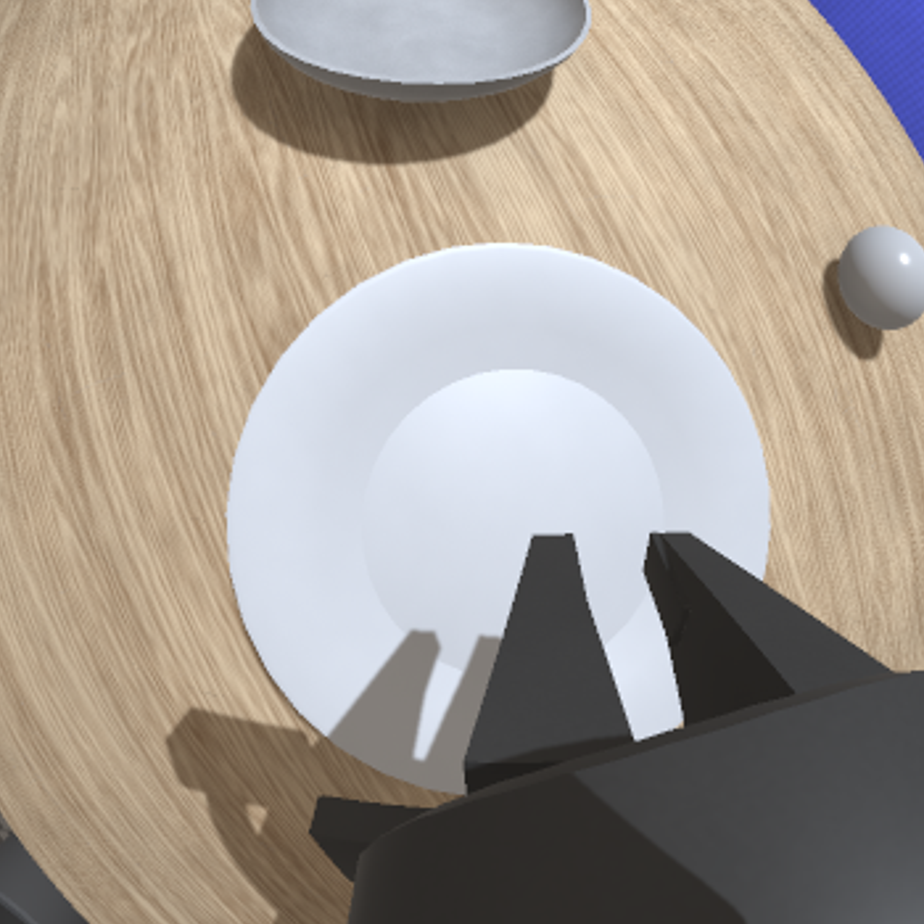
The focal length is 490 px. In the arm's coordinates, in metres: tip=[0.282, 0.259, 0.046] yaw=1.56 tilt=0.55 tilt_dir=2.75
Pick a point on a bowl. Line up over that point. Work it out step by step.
Bowl: pixel (421, 11)
Spot straight below the gripper: (508, 523)
Gap right in the image ≈ -0.053 m
Gap up in the image ≈ 0.286 m
Image right, in the arm's axes = (cos(yaw), sin(yaw)) = (cos(1.56), sin(1.56)) = (0.011, 1.000)
Image up, in the arm's axes = (-sin(yaw), cos(yaw)) = (-1.000, 0.011)
Move = gap right × image right + gap up × image up = -0.053 × (0.011, 1.000) + 0.286 × (-1.000, 0.011) = (-0.287, -0.050) m
New position = tip + move = (0.282, 0.259) + (-0.287, -0.050) = (-0.005, 0.209) m
Length of the move = √((-0.287)² + (-0.050)²) = 0.291 m
Lined up to begin with (within 0.02 m)? 0.291 ≥ 0.02, so no
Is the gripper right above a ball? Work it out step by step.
Ball: pixel (885, 278)
Spot straight below the gripper: (508, 523)
Gap right in the image ≈ 0.211 m
Gap up in the image ≈ 0.127 m
Image right, in the arm's axes = (cos(yaw), sin(yaw)) = (cos(1.56), sin(1.56)) = (0.011, 1.000)
Image up, in the arm's axes = (-sin(yaw), cos(yaw)) = (-1.000, 0.011)
Move = gap right × image right + gap up × image up = 0.211 × (0.011, 1.000) + 0.127 × (-1.000, 0.011) = (-0.125, 0.212) m
New position = tip + move = (0.282, 0.259) + (-0.125, 0.212) = (0.157, 0.471) m
Length of the move = √((-0.125)² + 0.212²) = 0.246 m
Lined up (within 0.02 m)? 0.246 ≥ 0.02, so no
